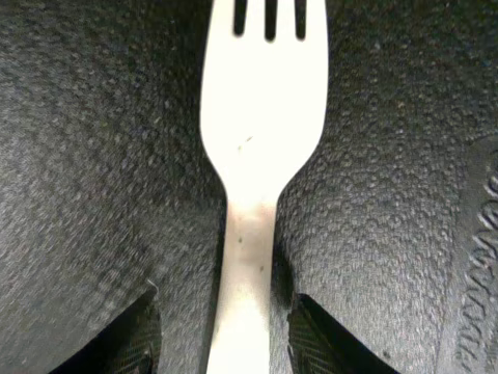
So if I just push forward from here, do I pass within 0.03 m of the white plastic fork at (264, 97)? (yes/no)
no

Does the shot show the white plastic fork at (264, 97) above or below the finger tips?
above

